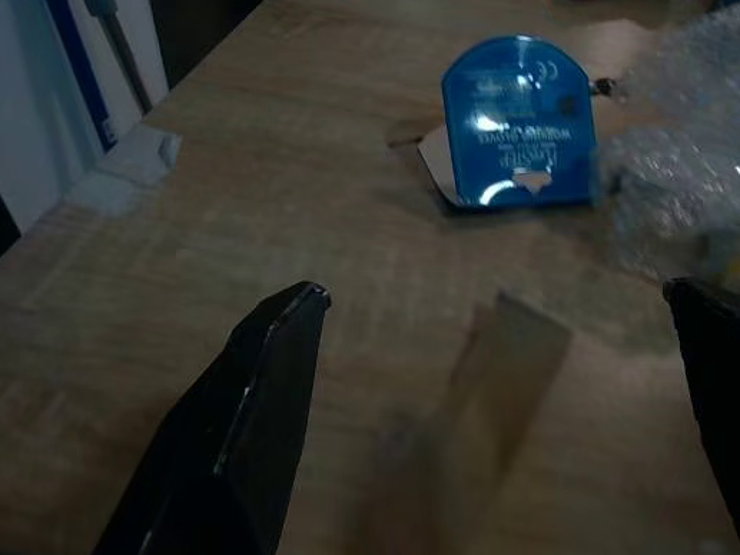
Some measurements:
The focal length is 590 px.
[request] Does the small cardboard scrap need to move down or up in the image so that it reaches the blue round packet?
A) up B) down
[reply] A)
[request] Quick check: is the blue round packet too wide for fingers that open to 3.4 cm?
A) No B) Yes
[reply] B)
